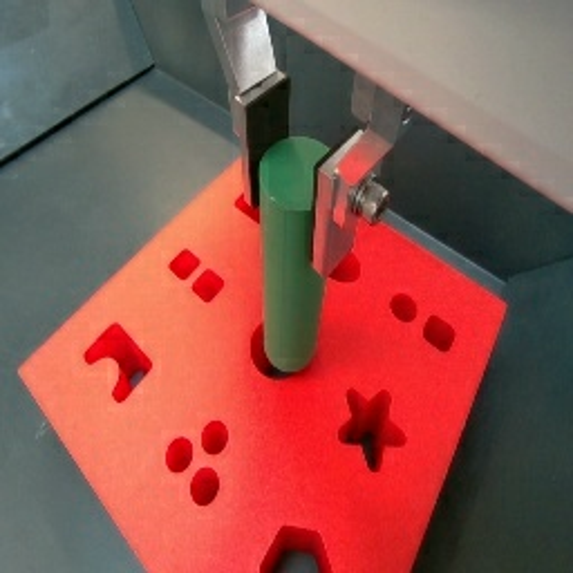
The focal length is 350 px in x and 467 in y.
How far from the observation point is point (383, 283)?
0.25 meters

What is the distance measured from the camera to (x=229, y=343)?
0.735ft

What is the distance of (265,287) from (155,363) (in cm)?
9.2

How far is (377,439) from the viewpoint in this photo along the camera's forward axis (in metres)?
0.22

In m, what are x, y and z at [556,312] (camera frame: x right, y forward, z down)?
(0.193, 0.242, 0.014)

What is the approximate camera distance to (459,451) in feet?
0.73

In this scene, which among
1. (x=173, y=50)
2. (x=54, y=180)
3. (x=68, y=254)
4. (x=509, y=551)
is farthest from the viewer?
(x=173, y=50)

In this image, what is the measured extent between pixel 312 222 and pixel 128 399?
0.468ft

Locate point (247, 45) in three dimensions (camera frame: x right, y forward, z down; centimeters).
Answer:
(-1.2, 12.4, -6.4)

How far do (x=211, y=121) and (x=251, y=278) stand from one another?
0.803 feet

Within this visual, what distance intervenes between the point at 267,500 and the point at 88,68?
47.0cm

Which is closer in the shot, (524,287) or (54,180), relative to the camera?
(524,287)

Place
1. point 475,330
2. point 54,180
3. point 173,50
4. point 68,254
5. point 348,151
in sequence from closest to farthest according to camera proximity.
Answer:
point 348,151 < point 475,330 < point 68,254 < point 54,180 < point 173,50

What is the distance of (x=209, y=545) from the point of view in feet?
0.56

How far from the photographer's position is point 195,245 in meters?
0.27

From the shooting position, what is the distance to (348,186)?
0.11 meters

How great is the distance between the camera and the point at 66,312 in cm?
29.9

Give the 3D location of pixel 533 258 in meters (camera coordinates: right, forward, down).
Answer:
(0.208, 0.284, -0.017)

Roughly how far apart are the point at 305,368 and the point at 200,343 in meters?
0.07

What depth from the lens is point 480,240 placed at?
0.30m

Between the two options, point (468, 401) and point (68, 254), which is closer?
point (468, 401)

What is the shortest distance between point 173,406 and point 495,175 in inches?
10.69
